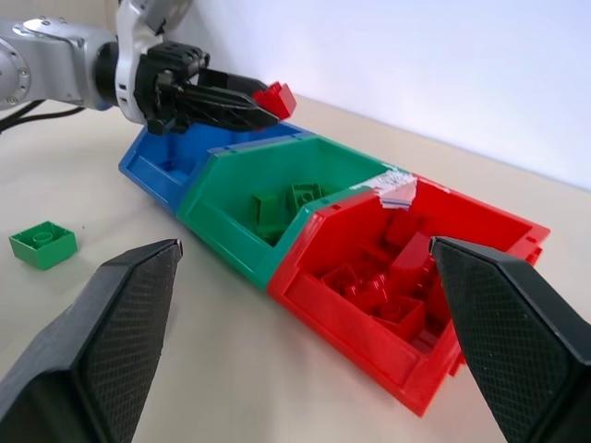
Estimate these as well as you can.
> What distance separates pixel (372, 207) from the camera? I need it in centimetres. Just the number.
28.4
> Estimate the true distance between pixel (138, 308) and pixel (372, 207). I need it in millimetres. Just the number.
232
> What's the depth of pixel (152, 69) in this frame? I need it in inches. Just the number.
10.3
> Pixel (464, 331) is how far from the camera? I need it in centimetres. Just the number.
8.5
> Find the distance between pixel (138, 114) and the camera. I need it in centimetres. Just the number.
27.8
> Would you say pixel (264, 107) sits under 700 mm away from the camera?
yes
